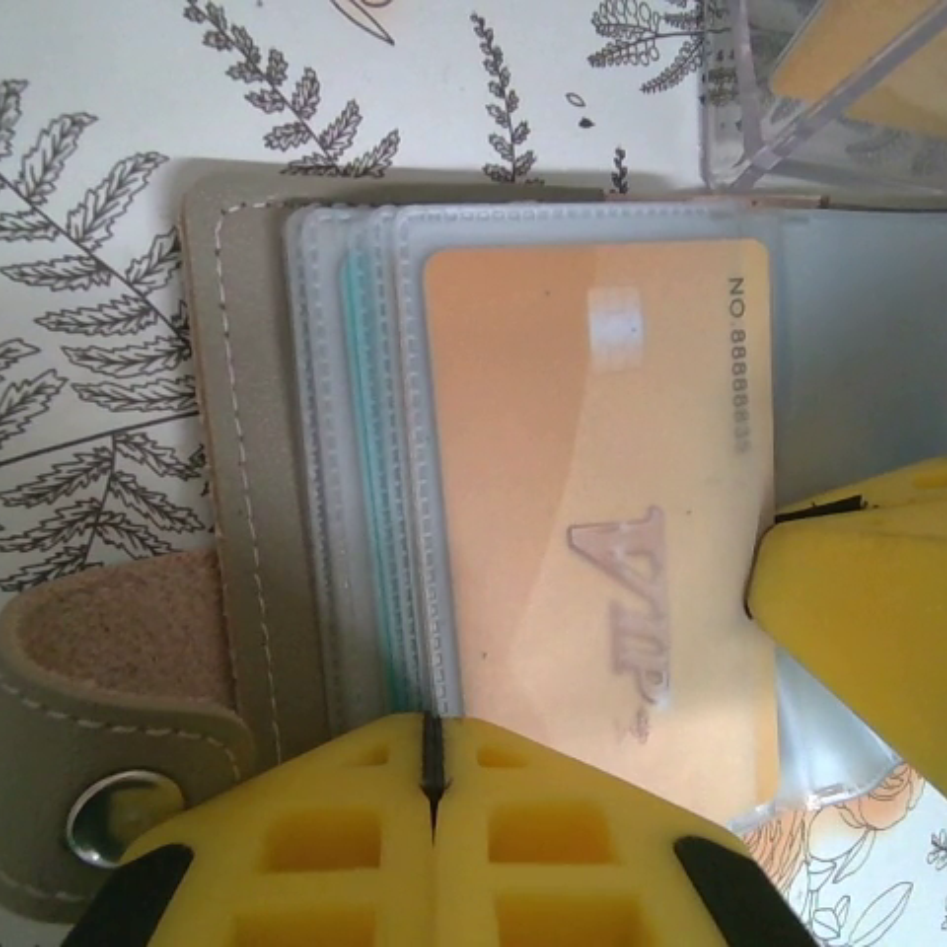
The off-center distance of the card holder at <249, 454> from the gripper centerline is 2.1 centimetres left.
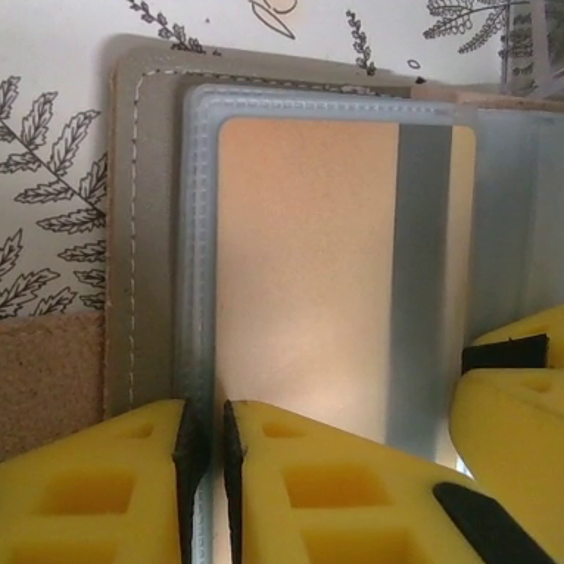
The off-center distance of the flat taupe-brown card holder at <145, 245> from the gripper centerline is 1.0 centimetres left.
